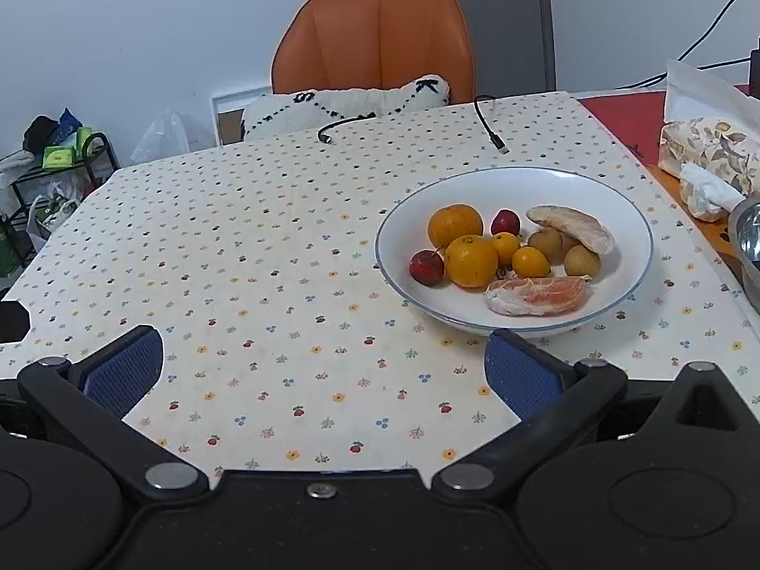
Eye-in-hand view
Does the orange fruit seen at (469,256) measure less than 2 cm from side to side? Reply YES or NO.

NO

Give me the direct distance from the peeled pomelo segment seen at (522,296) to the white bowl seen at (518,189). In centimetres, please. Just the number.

14.1

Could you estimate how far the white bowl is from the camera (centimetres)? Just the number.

41.9

